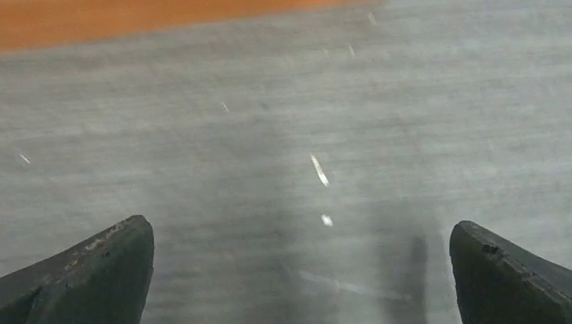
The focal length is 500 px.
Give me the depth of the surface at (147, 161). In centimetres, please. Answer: 17.5
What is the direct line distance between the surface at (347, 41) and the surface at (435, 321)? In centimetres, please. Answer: 10.5
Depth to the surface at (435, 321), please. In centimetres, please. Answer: 15.7
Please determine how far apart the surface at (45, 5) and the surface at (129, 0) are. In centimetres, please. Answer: 2.6
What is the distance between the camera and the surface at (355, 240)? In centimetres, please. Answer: 16.6
